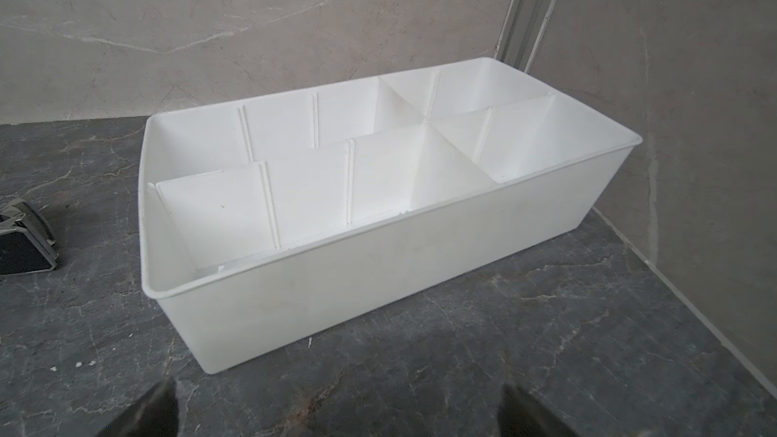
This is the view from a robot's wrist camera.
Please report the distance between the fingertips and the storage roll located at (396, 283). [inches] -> Estimated at 4.6 inches.
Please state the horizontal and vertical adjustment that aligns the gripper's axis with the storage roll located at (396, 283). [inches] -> Go 1.2 inches to the right and 1.7 inches down.
